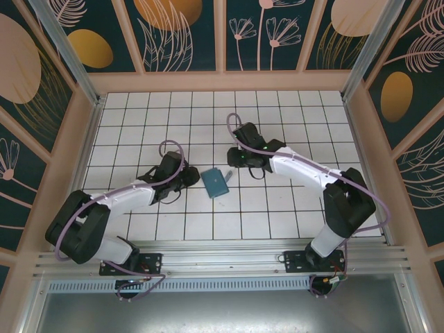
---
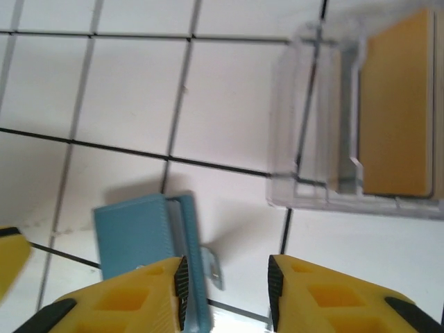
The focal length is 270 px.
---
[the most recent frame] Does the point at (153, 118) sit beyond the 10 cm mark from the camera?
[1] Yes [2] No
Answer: 1
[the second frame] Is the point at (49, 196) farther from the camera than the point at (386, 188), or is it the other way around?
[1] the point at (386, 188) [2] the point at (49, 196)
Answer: 2
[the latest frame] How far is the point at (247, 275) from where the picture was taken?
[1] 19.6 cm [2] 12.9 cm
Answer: 1
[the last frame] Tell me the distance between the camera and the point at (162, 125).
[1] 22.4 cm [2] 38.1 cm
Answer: 1
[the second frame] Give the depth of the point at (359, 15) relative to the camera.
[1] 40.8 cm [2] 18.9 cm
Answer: 2
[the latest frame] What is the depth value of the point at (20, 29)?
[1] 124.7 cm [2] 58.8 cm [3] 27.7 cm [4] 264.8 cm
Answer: 3
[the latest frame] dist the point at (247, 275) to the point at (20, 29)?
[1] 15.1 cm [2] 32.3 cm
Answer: 2
